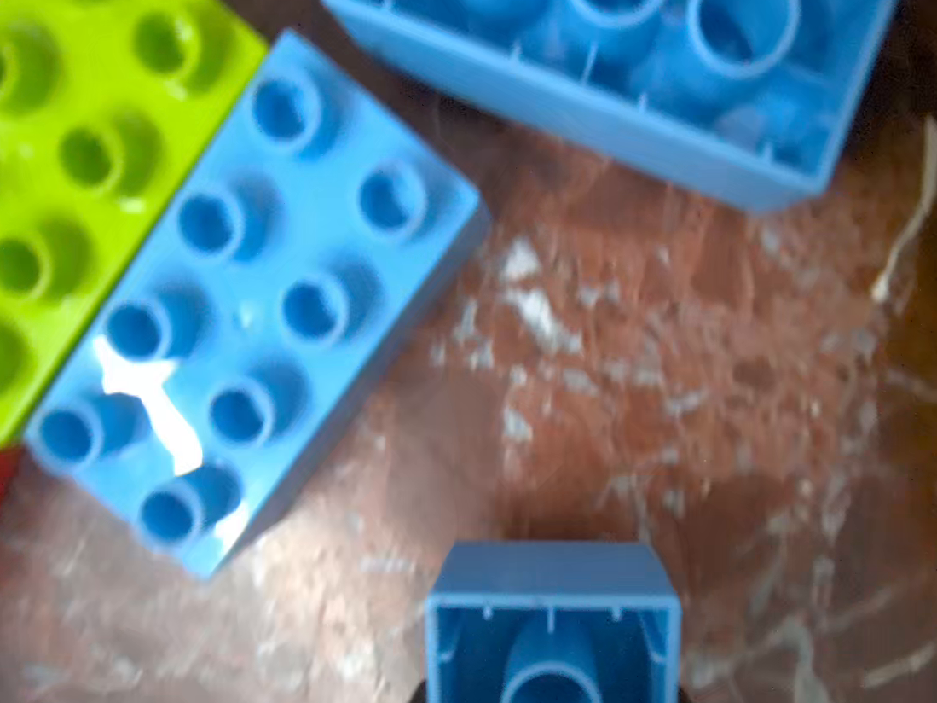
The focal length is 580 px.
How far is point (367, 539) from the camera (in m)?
0.100
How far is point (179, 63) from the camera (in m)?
0.074
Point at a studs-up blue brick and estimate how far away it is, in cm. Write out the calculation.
Location: (316, 230)
Endpoints: (112, 509), (396, 117)
Apparent span = sqrt((396 - 112)^2 + (509 - 117)^2) = 484 px
Actual span ≈ 6.3 cm
Distance from the camera = focal length * actual span / apparent span = 580 * 6.3 / 484 = 7.5 cm
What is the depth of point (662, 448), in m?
0.097
